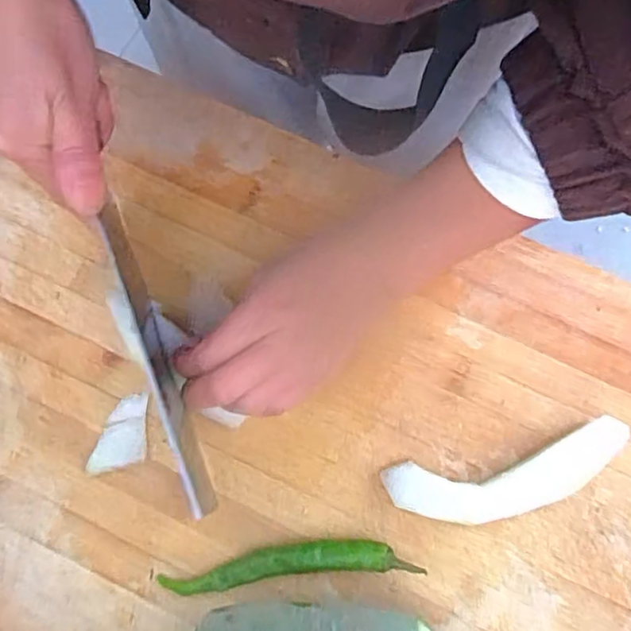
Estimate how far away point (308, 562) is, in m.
0.316
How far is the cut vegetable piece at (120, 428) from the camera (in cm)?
33.9
